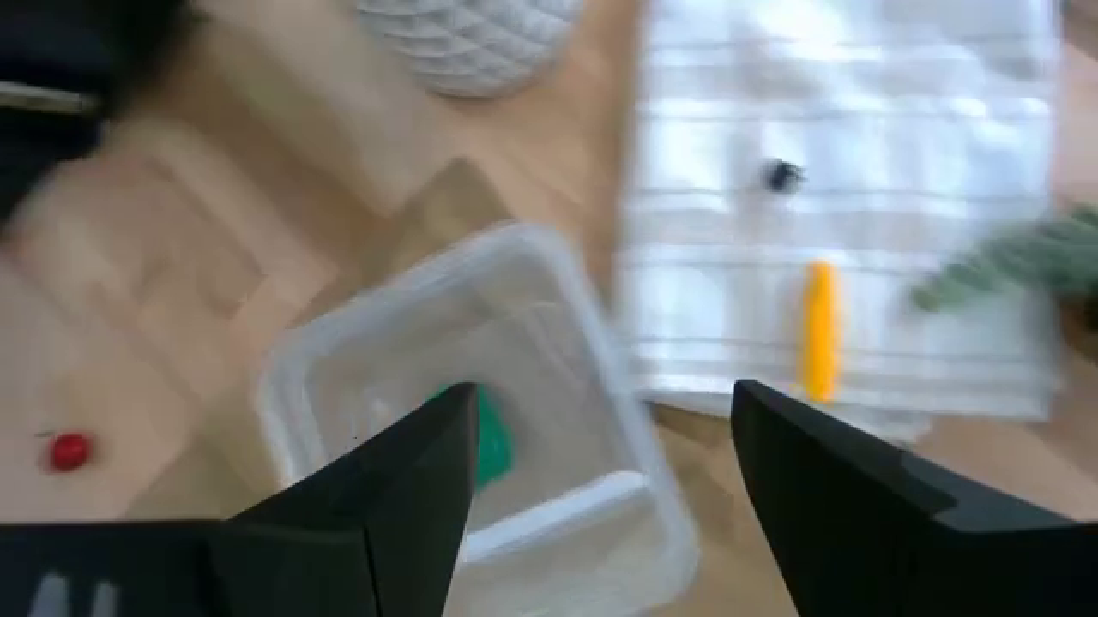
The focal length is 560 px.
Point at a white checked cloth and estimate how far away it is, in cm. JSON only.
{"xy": [886, 93], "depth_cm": 27.4}
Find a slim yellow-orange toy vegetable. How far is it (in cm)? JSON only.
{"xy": [820, 314], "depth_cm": 25.9}
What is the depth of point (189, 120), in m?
0.371
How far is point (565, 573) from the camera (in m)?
0.301
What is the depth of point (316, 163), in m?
0.351
